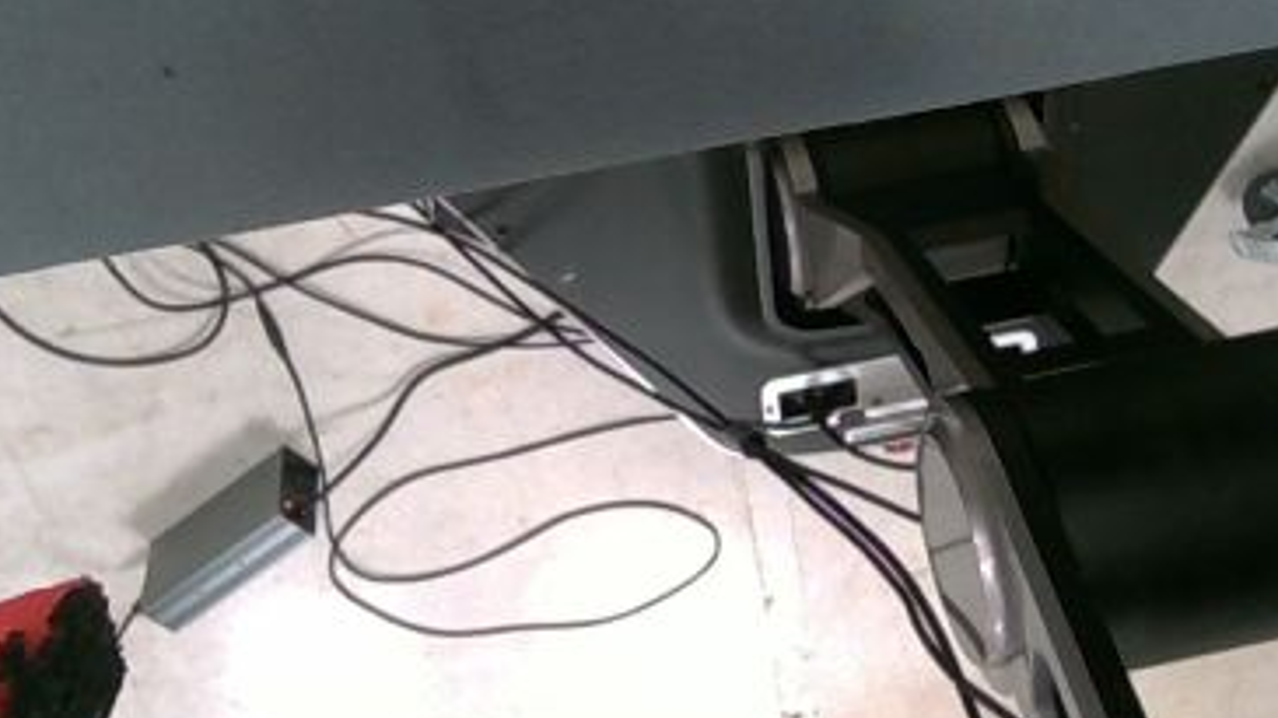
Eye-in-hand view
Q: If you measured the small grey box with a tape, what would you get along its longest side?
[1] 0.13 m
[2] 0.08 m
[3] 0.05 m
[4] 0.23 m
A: [4]
